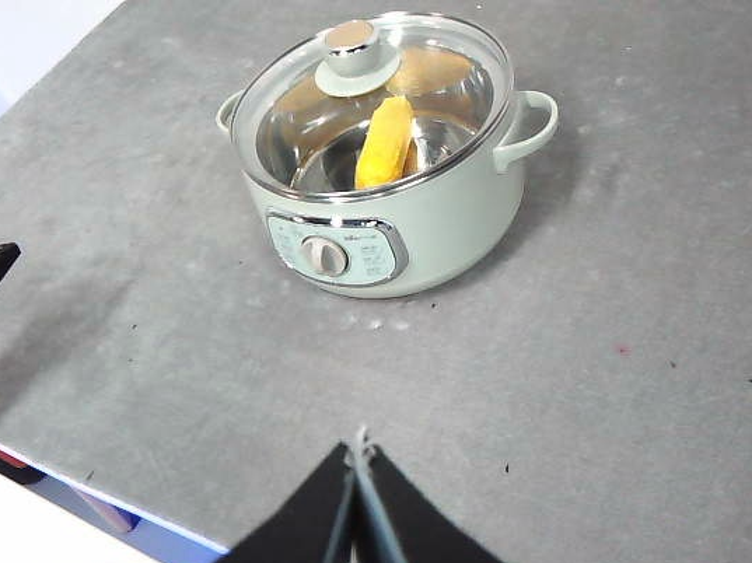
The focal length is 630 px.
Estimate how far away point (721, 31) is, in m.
0.670
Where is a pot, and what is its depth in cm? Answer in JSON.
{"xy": [385, 210], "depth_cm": 46.6}
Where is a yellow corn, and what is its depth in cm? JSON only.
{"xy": [385, 143], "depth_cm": 51.1}
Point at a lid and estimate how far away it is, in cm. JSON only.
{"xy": [380, 100], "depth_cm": 54.9}
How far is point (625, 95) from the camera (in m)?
0.649
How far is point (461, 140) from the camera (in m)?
0.549
